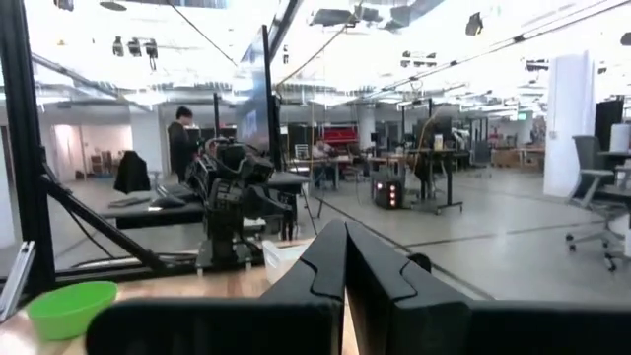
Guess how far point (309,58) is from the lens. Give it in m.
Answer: 4.82 m
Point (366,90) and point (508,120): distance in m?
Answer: 2.73 m
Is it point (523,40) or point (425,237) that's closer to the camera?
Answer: point (425,237)
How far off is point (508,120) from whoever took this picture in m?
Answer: 5.81 m
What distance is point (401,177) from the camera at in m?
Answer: 5.29 m
